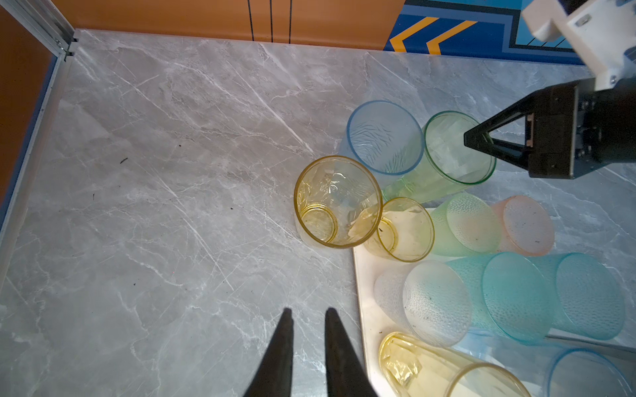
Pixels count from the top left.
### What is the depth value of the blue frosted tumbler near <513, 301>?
221 millimeters

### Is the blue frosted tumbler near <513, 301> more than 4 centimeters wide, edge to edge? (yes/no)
Yes

